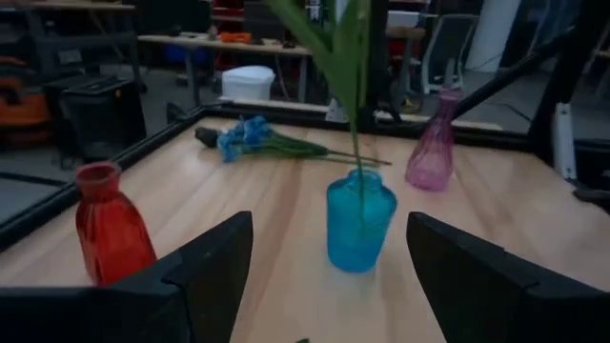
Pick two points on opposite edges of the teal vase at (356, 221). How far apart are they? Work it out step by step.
Physical size ≈ 6.1 cm
Edges: (327, 221), (390, 221)
Size in the image = 390 - 327 = 63 px
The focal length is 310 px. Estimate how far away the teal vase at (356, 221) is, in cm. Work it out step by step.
Distance = focal length · physical size / size in the image = 310 · 6.1 / 63 = 30.0 cm
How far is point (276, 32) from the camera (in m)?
3.157
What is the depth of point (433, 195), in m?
0.462
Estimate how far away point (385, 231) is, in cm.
29.6
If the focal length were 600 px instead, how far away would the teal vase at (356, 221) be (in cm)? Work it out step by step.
Distance = focal length · physical size / size in the image = 600 · 6.1 / 63 = 58.1 cm
